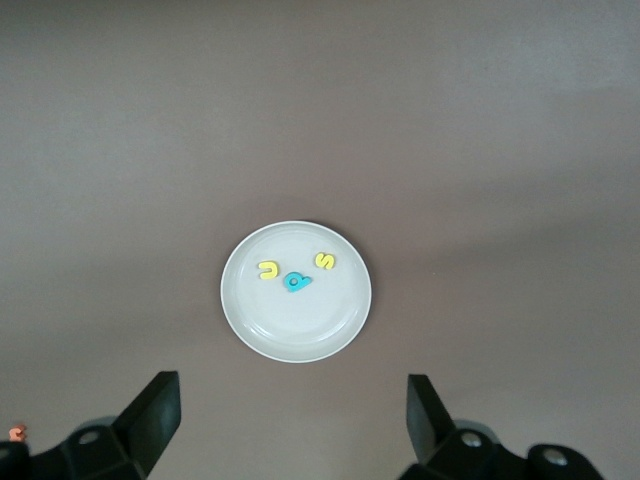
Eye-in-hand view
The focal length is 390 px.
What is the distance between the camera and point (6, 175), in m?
0.499
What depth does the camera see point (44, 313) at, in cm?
54.3
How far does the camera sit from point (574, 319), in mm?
536
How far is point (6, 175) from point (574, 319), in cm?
78.9
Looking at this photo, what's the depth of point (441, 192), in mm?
498
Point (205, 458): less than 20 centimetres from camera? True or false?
false
